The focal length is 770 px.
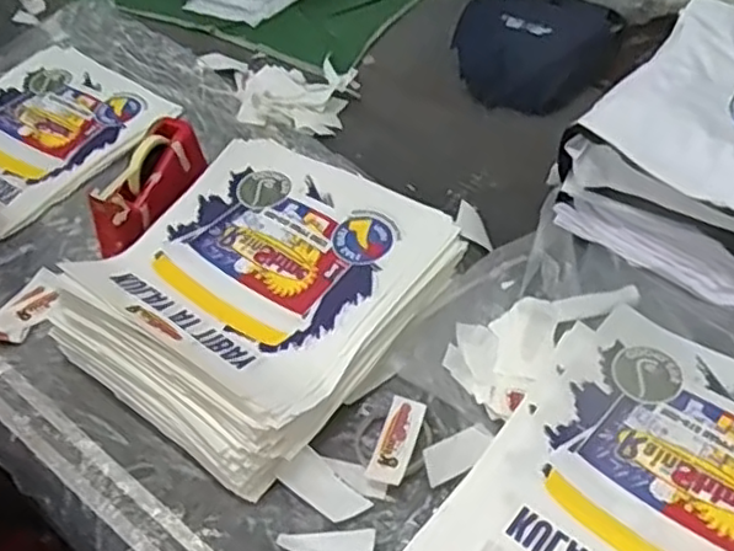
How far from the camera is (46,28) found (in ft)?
4.738

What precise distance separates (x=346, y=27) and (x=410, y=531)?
3.137ft

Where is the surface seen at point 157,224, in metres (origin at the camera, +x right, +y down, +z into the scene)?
(-0.278, -0.068, 1.018)

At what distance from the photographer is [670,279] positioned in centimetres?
95.6

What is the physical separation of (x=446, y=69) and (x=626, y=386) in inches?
25.38

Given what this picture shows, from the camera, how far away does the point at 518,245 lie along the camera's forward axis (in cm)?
102.0

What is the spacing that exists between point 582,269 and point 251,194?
1.476 ft

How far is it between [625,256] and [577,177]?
117mm

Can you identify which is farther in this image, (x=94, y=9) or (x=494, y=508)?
(x=94, y=9)

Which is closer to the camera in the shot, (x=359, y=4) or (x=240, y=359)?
(x=240, y=359)

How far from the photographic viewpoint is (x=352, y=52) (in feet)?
4.458

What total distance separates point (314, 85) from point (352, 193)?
351mm

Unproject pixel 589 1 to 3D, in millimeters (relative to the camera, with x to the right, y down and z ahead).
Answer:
(384, -472, 1339)

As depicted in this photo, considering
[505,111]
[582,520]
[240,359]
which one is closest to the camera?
[582,520]

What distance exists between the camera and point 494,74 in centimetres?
124.3

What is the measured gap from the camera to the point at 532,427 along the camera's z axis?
823mm

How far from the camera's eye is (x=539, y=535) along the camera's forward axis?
2.459 feet

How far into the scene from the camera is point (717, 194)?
0.840 metres

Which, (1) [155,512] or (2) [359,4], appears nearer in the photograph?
(1) [155,512]

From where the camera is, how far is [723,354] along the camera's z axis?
34.18 inches

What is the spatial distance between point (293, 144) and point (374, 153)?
4.93 inches

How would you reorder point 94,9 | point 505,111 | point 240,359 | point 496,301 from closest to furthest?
point 240,359 < point 496,301 < point 505,111 < point 94,9

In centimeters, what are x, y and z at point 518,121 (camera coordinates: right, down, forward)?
(23.7, -24.2, 121.4)
